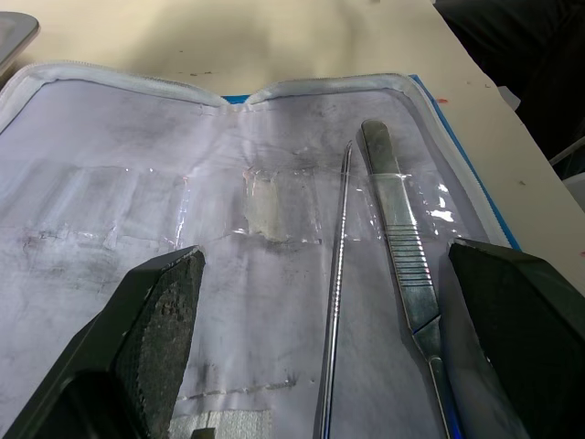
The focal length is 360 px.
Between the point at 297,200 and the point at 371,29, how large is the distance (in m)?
0.176

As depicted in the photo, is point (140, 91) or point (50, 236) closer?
point (50, 236)

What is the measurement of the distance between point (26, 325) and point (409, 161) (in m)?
0.127

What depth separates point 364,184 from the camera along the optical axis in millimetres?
128

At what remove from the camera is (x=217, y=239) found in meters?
0.111

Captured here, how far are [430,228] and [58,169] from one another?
0.422 ft

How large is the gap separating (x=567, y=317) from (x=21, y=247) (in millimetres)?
133

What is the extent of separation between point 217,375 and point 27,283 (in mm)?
58

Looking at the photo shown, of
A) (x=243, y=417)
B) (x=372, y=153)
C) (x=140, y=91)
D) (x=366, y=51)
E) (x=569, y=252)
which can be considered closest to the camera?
(x=243, y=417)

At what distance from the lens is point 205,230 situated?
0.113 m

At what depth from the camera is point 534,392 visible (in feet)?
0.215

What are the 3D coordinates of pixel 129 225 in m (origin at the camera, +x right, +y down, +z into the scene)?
(-0.051, 0.002, 0.112)

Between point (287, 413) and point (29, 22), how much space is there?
26.7 centimetres

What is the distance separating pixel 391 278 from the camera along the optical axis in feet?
0.334

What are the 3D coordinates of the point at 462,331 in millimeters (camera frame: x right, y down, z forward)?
(41, 28, 88)

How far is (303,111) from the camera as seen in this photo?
0.531 feet

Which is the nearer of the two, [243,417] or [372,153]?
[243,417]

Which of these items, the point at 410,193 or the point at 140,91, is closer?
the point at 410,193

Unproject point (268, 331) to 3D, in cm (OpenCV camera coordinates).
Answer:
(-0.7, 2.9, 9.2)

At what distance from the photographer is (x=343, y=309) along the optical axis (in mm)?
96

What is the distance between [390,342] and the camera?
89 mm

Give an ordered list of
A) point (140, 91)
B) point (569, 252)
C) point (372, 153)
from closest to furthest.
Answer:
point (569, 252)
point (372, 153)
point (140, 91)

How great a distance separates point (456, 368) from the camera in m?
0.084
